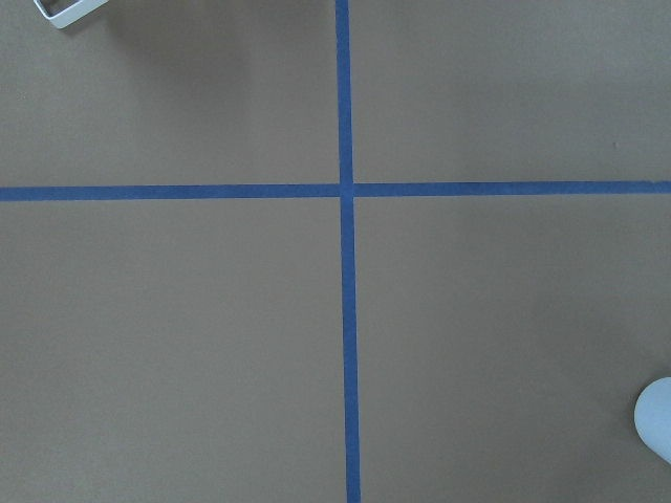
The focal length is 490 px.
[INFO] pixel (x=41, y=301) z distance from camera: 13.5 in
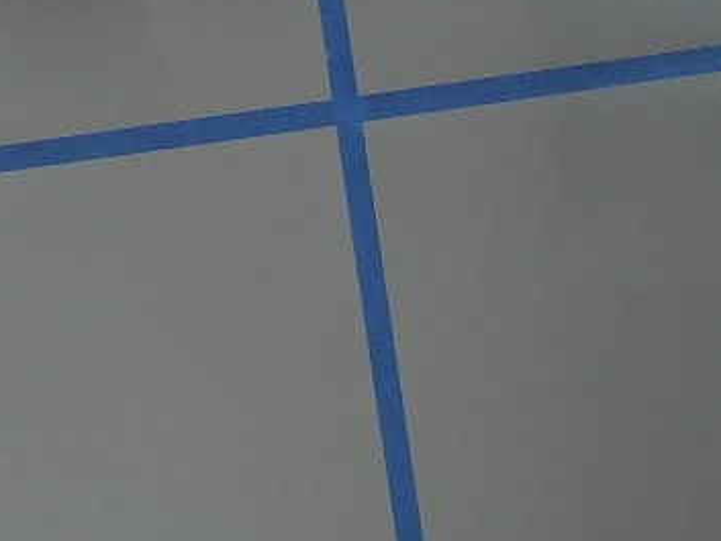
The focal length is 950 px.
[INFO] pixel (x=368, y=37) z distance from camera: 14.1 in
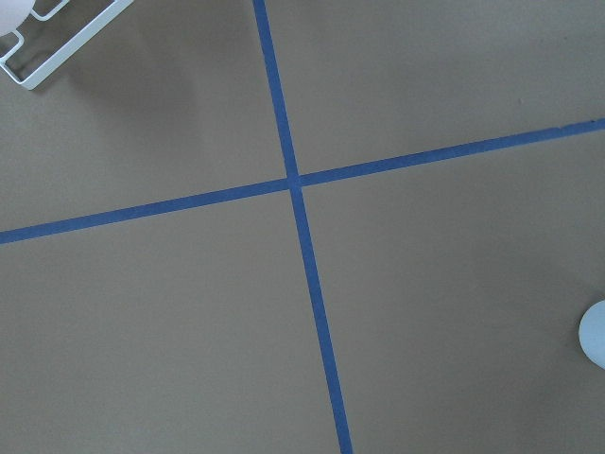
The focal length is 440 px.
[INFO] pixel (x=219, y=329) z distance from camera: 14.4 in
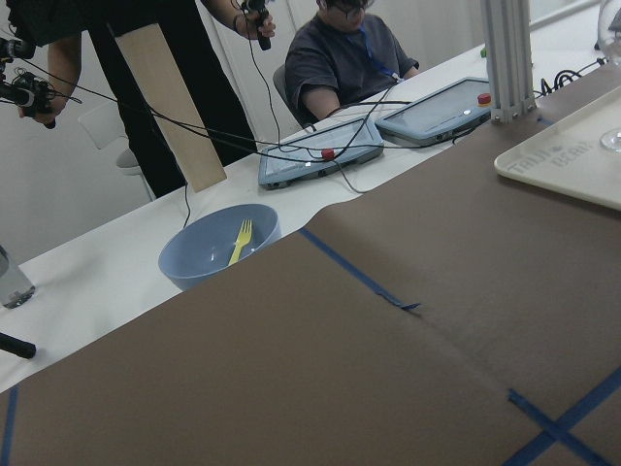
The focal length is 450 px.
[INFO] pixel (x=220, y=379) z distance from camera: 17.1 in
